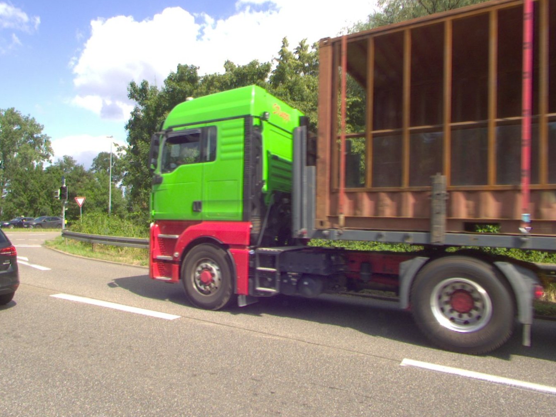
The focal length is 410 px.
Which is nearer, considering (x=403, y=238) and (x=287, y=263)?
(x=403, y=238)

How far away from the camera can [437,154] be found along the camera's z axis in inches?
291

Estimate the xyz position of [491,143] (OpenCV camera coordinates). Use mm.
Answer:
(3415, -1012, 7002)

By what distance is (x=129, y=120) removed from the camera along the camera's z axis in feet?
99.1

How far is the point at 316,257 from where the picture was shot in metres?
5.86

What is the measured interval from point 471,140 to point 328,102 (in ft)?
9.37

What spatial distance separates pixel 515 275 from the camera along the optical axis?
213 inches

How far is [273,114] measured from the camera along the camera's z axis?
642cm

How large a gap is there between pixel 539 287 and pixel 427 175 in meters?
3.12

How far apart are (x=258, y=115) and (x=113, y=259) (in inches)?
356

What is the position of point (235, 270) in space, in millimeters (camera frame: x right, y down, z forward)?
(-657, 916, 6239)

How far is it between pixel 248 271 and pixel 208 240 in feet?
4.33

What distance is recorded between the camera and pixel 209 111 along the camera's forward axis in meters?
6.73

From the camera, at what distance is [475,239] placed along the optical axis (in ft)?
15.9

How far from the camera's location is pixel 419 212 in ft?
17.0

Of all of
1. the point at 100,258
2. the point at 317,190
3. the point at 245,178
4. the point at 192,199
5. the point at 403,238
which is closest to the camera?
the point at 403,238

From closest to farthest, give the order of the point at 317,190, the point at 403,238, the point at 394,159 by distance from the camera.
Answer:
the point at 403,238
the point at 317,190
the point at 394,159

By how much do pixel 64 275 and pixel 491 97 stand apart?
9500mm

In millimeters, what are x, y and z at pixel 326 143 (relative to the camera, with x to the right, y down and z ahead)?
(747, -976, 6533)

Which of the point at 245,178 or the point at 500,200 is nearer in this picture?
the point at 500,200

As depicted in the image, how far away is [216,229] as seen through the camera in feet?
21.2

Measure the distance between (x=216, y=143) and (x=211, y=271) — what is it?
1975 millimetres

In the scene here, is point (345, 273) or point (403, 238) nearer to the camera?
point (403, 238)
